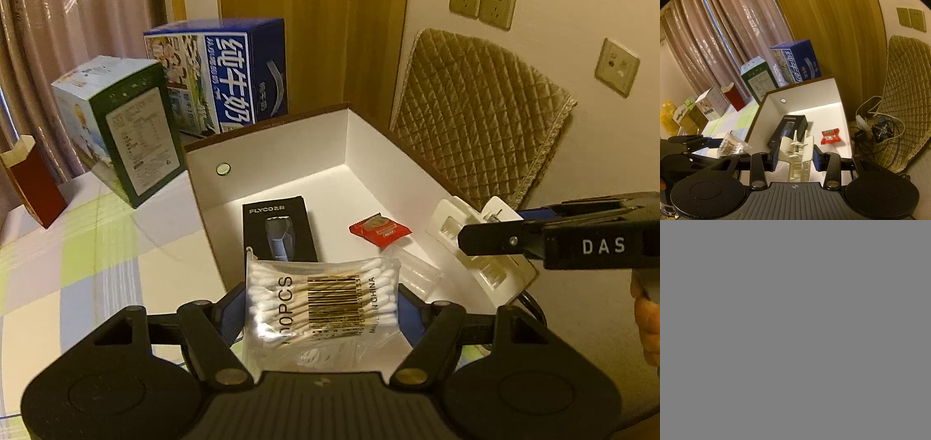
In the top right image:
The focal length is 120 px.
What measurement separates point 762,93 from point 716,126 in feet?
1.282

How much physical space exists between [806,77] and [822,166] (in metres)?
0.437

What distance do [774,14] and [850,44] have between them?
1.007 meters

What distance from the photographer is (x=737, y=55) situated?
129.1cm

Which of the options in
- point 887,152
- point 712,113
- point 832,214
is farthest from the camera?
point 712,113

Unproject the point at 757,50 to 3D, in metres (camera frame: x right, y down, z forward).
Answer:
(-0.443, -0.788, 1.299)

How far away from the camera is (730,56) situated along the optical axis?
1.283 m

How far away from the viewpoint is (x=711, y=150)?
0.530 meters

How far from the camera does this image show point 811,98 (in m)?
0.444

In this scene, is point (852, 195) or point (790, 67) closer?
point (852, 195)

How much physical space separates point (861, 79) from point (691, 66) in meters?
2.184

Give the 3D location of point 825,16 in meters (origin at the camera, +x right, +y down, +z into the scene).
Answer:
(0.141, -0.469, 0.438)

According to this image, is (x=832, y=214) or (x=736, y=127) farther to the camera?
(x=736, y=127)

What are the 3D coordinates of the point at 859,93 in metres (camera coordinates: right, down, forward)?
(0.408, -0.148, 0.718)

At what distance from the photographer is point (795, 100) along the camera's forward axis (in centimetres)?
45.7

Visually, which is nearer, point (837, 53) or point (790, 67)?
point (790, 67)

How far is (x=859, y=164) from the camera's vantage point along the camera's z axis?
72 mm

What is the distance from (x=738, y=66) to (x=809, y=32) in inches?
46.94

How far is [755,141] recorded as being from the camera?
335mm

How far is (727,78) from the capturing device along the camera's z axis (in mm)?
1507

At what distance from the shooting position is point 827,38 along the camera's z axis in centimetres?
51.6

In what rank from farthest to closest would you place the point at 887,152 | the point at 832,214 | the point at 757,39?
1. the point at 757,39
2. the point at 887,152
3. the point at 832,214

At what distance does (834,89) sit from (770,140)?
0.266 meters
